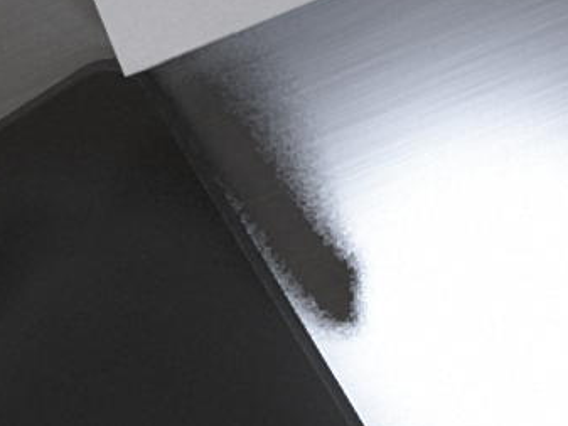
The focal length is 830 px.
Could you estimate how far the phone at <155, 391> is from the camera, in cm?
16.1 cm.
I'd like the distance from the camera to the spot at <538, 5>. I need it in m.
0.160 m.
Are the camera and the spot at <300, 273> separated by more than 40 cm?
No.
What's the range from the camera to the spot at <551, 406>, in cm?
17.6 cm.
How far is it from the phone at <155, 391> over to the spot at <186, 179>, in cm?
4.3 cm.
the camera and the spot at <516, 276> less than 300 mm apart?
Yes.
